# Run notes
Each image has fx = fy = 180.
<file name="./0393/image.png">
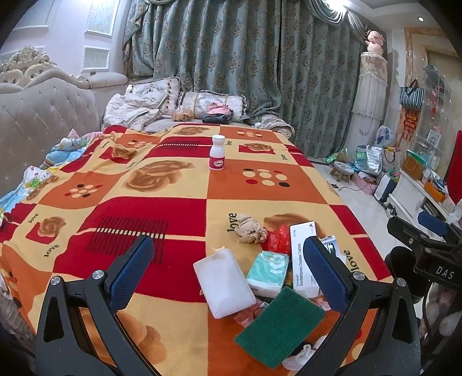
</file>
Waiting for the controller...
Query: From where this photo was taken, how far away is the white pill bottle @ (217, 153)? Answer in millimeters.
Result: 543 mm
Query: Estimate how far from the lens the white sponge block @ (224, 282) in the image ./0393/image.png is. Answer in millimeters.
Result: 204 mm
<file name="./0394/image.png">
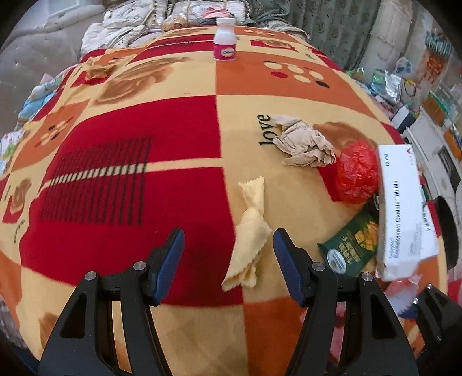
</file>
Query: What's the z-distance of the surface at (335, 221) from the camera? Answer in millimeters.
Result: 149 mm
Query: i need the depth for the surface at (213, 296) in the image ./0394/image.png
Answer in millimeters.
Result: 114 mm
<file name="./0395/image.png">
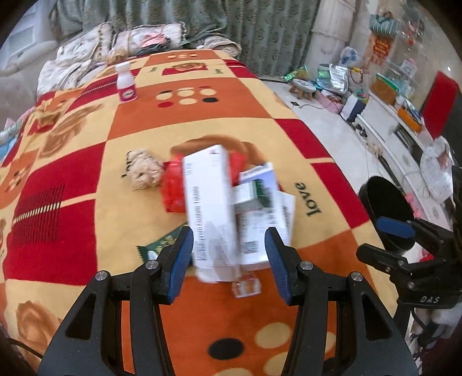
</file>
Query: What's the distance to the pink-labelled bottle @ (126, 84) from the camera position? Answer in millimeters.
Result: 329 mm
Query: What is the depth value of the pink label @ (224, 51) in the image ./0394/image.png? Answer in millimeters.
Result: 295 mm
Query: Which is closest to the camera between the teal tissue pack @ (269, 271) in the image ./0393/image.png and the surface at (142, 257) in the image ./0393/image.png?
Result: The surface at (142, 257) in the image ./0393/image.png
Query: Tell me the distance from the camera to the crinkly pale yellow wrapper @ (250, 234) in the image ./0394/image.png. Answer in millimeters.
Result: 124 mm
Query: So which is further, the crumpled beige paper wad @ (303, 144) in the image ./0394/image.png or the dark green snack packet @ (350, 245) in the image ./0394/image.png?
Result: The crumpled beige paper wad
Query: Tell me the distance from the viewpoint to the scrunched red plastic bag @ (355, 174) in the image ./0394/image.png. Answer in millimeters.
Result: 134 mm
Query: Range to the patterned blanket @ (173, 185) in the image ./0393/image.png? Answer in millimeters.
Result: 462 mm
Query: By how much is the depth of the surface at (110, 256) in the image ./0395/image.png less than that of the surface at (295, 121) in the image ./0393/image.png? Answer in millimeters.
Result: 1861 mm
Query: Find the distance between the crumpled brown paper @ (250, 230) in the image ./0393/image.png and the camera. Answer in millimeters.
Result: 315 mm
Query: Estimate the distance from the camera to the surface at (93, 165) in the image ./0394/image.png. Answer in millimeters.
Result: 164 mm
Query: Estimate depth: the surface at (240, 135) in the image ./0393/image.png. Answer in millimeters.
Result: 943 mm
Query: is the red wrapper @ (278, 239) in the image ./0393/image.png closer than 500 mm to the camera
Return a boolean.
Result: True
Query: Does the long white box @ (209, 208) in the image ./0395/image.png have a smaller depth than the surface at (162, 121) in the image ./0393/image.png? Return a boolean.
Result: True
